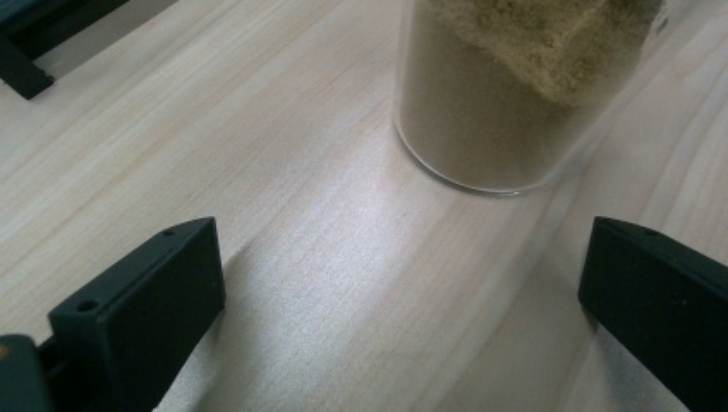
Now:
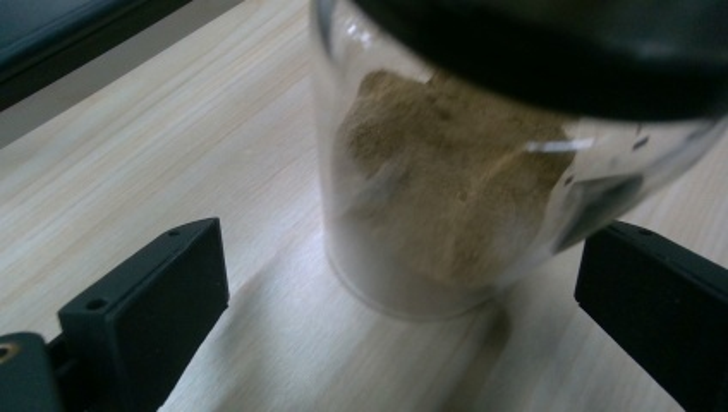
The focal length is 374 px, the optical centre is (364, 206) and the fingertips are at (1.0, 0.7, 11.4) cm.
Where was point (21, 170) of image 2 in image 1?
[91, 89]
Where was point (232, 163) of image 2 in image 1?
[293, 70]
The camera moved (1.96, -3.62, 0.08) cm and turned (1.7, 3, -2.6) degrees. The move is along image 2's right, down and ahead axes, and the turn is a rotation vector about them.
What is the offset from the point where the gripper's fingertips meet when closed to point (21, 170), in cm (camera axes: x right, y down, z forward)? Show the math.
Same point in image 1: (91, 89)
Lens distortion: small
Without the rotation = (91, 89) rotated by (-1.7, -3, 2.6) degrees = (68, 84)
Shift in y = 84 - 170 = -86 px
Pixels from centre = 84 - 206 = -122 px
Depth = (focal length × move down - pixels from centre × move ahead) / shift = (374 × (-3.62) - (-122) × 0.08) / (-86) = (-1353.88 - (-9.76)) / (-86) = -1344.12 / (-86) = 15.6 cm
Right of the camera ≈ -14.5 cm
Down from the camera ≈ -1.5 cm
Offset = (right, down, depth) - fingertips = (-14.5, -1.5, 15.6) - (1.0, 0.7, 11.4) = (-15.5, -2.2, 4.2) cm
Between the fingers? no
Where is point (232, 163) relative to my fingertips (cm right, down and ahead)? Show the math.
Same point in image 1: (293, 70)
Lens distortion: small
Without the rotation = (293, 70) rotated by (-1.7, -3, 2.6) degrees = (279, 78)
Shift in y = 78 - 163 = -85 px
Pixels from centre = 78 - 206 = -128 px
Depth = (focal length × move down - pixels from centre × move ahead) / shift = (374 × (-3.62) - (-128) × 0.08) / (-85) = (-1353.88 - (-10.24)) / (-85) = -1343.64 / (-85) = 15.8 cm
Right of the camera = (x - centre x) × depth / focal length = (232 - 364) × 15.8 / 374 = -5.6 cm
Down from the camera = (y - centre y) × depth / focal length = (163 - 206) × 15.8 / 374 = -1.8 cm
Offset = (right, down, depth) - fingertips = (-5.6, -1.8, 15.8) - (1.0, 0.7, 11.4) = (-6.6, -2.5, 4.4) cm
Between the fingers? no
